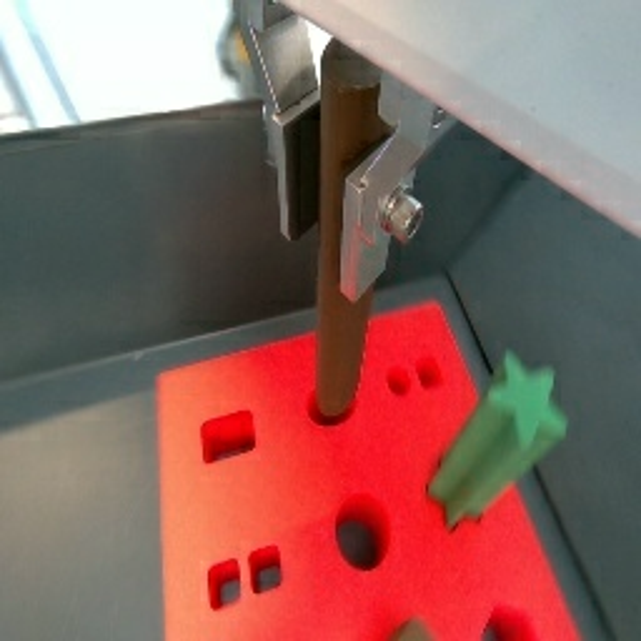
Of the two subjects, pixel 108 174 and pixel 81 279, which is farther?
pixel 81 279

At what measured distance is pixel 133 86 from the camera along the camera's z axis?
0.313 meters

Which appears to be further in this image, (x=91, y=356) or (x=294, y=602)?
(x=91, y=356)

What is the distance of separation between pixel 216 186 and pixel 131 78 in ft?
0.320

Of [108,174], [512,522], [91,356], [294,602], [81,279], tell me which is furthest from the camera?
[91,356]

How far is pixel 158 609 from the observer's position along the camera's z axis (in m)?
0.264

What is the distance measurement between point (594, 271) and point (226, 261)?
0.300 m

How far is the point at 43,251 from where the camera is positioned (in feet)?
0.944

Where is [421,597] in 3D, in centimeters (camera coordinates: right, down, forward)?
(6.4, 12.3, 23.0)

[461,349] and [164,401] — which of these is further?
[461,349]

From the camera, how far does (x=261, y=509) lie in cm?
24.9

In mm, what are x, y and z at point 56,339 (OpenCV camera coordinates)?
(-216, 12, 326)

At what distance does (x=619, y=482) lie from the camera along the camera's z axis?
276 mm

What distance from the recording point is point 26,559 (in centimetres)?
27.4

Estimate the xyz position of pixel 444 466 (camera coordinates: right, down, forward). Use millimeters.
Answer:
(79, 66, 233)

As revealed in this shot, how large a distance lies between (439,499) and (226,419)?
5.94 inches

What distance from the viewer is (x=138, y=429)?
0.320 m

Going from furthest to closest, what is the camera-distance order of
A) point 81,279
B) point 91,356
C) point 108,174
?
point 91,356 → point 81,279 → point 108,174

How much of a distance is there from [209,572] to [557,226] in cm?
33.9

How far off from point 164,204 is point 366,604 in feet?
0.821

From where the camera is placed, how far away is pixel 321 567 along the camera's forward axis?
0.235 m

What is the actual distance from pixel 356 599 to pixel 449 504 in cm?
7.2

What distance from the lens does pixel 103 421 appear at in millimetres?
321
